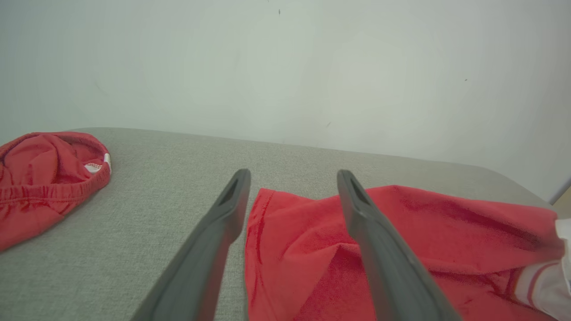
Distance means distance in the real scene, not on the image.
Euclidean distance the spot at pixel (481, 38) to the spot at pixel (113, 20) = 944 mm
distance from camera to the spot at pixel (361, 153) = 477 mm
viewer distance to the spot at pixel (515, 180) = 865 mm
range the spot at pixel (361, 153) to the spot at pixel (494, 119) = 617 mm
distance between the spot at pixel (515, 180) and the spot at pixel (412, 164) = 791 mm
